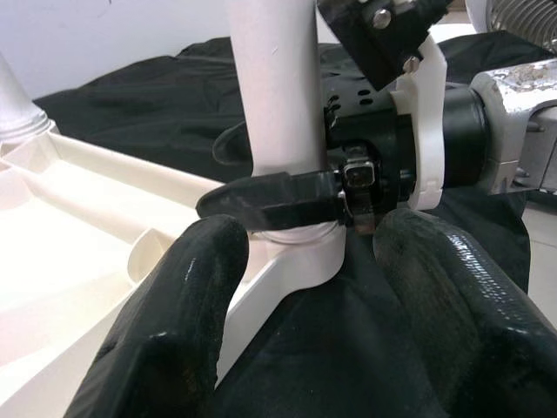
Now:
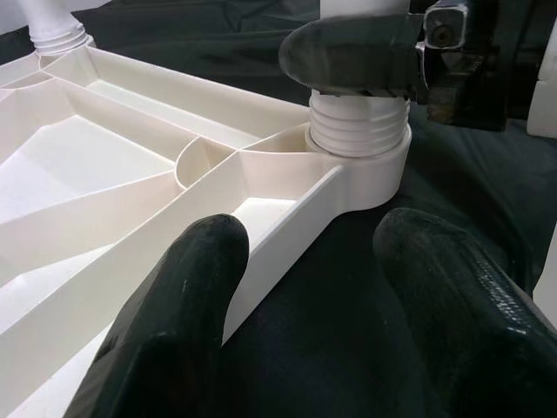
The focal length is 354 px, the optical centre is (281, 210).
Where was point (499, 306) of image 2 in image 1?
on the gripper
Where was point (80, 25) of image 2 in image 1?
[42, 113]
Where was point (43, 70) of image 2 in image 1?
[2, 159]
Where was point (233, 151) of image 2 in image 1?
hidden
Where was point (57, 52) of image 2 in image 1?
[18, 139]
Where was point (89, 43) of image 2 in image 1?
[51, 128]
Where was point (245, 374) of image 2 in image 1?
out of view
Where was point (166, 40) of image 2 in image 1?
[136, 119]
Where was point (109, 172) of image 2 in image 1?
[52, 277]
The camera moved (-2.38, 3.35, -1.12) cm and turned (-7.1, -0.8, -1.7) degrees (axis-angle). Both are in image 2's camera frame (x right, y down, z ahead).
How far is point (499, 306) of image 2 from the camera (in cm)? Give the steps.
Match in image 1: it moves with the camera, so can't triangulate
Estimated depth ≈ 5.9 cm
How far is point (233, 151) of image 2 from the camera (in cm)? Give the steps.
Match in image 1: hidden, so can't triangulate
Estimated depth ≈ 19.2 cm
